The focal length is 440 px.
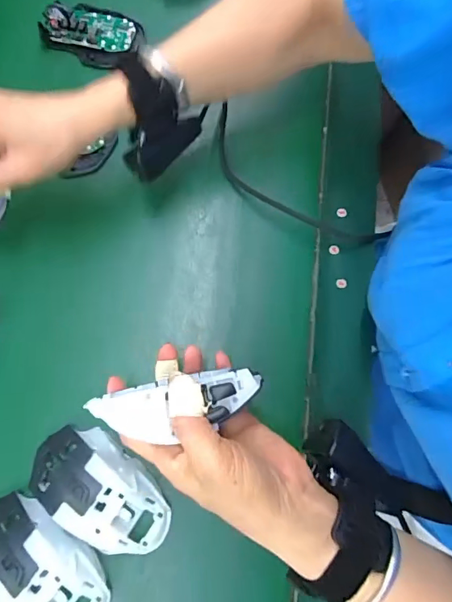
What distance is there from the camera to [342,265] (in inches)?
16.18

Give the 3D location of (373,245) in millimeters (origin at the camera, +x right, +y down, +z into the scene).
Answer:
(128, -54, 409)

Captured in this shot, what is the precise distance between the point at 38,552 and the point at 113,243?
0.286 metres

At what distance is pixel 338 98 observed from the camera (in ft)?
1.344

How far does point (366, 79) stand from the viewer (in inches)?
15.83

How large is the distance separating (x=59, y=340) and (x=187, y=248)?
6.86 inches

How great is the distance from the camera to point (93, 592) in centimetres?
34.0

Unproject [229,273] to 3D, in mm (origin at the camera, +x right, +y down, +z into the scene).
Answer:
(-1, -30, 408)

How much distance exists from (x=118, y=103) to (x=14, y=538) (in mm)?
331

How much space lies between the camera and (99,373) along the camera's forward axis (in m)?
0.464

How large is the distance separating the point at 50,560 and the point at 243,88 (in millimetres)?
393

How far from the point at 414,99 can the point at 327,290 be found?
0.174 m

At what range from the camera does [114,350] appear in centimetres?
47.4

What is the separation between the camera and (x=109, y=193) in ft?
1.489

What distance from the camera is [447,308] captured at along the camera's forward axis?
0.825 ft

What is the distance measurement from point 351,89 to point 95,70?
26.7cm

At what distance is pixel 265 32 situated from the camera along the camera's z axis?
327 mm

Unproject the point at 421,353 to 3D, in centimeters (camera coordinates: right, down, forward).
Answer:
(10.8, 2.6, 26.8)
